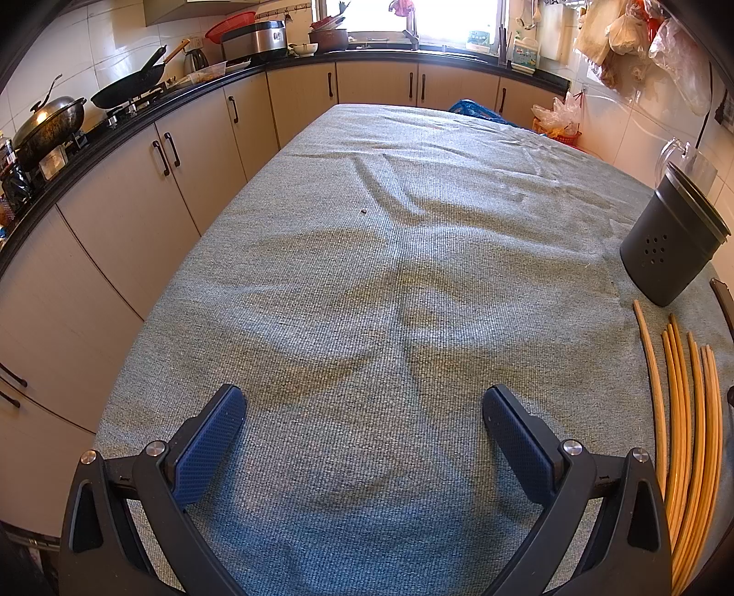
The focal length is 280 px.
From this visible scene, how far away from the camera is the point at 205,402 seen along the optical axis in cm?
10.7

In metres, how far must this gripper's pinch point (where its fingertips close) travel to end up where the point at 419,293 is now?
0.052

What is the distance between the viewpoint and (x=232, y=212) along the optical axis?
191mm

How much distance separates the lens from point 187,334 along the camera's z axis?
0.418ft

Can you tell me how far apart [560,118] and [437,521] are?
1249mm

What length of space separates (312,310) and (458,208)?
0.130 metres

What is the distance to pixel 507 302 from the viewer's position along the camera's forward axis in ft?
0.460

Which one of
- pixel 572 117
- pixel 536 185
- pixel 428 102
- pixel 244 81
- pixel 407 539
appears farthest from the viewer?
pixel 428 102

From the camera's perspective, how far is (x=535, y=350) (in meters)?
0.123

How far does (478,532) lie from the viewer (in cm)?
7.6

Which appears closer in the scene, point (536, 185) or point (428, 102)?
point (536, 185)

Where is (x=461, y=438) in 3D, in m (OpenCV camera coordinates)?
(0.039, 0.054, 0.101)

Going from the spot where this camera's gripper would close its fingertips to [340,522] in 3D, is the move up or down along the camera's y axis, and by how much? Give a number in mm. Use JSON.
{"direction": "down", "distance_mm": 45}

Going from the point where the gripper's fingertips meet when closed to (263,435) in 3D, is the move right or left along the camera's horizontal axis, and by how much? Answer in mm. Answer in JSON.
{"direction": "left", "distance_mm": 41}

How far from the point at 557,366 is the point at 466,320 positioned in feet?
0.183

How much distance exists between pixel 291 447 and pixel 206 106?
3.675 feet

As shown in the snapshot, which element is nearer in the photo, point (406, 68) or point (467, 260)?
point (467, 260)

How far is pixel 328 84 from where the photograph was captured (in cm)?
100.3

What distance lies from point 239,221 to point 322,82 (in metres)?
1.272

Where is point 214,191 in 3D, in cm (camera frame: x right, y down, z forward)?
(-58.0, -44.0, 91.4)

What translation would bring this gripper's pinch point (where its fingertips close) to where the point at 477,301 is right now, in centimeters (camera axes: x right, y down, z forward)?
(6.0, -3.7, 1.0)

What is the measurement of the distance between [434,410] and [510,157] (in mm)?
302

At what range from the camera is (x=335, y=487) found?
3.54 inches

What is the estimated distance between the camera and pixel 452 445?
9.9 cm

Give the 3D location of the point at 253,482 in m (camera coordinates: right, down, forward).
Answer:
(-0.044, 0.069, 0.089)

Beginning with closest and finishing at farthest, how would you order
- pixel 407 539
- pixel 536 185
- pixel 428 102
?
pixel 407 539, pixel 536 185, pixel 428 102

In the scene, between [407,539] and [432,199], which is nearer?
[407,539]
